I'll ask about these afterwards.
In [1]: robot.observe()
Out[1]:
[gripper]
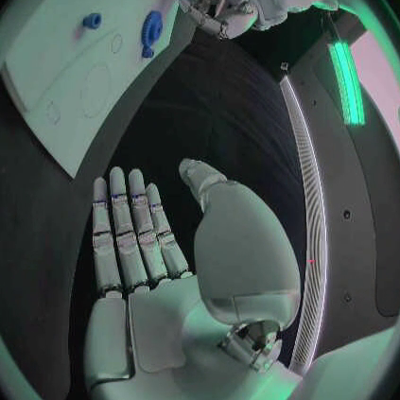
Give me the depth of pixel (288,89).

187.8 centimetres

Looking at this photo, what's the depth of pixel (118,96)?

17.2 centimetres

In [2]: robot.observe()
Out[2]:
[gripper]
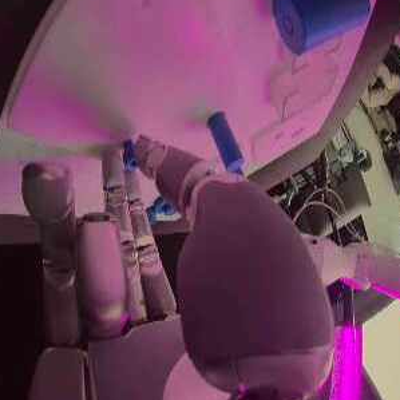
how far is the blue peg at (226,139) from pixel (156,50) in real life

7.3 centimetres

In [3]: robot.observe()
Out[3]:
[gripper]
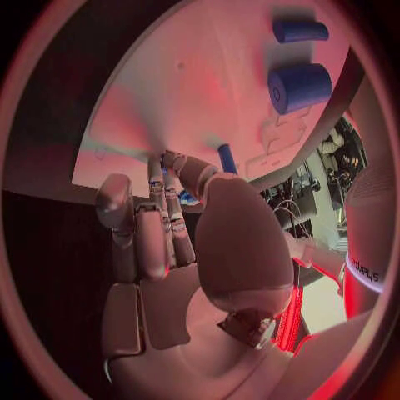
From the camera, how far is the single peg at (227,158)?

12.9 centimetres

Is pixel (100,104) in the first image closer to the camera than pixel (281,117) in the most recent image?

no

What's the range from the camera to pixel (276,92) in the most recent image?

6.7 centimetres

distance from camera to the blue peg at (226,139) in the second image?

13.6 centimetres

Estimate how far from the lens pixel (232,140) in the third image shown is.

14.5 centimetres

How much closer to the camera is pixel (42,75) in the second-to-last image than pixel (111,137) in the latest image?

2.6 centimetres

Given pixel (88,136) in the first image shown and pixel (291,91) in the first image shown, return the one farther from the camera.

pixel (291,91) in the first image shown

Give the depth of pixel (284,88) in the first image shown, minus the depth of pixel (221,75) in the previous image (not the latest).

185.8 centimetres

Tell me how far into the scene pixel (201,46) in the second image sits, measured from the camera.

9.6 centimetres

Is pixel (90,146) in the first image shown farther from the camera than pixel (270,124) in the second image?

no

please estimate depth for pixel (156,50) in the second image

8.6 centimetres

